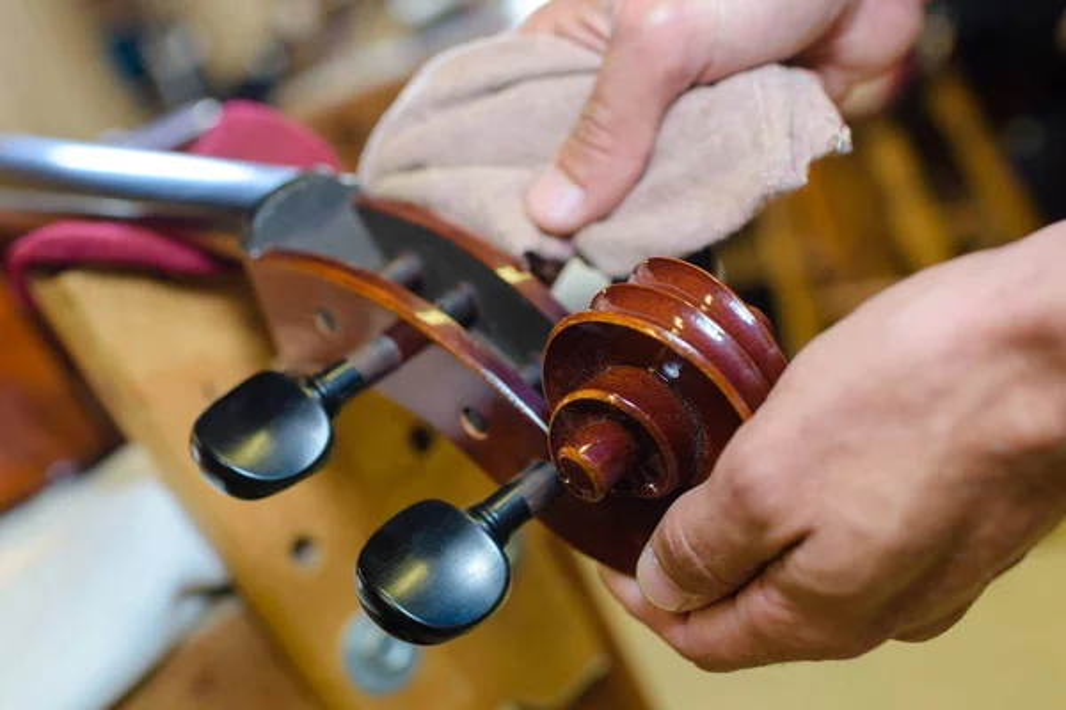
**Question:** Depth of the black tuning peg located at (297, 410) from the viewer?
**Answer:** Approx. 32.6 centimetres.

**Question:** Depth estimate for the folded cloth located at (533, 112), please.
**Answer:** Approx. 36.1 centimetres.

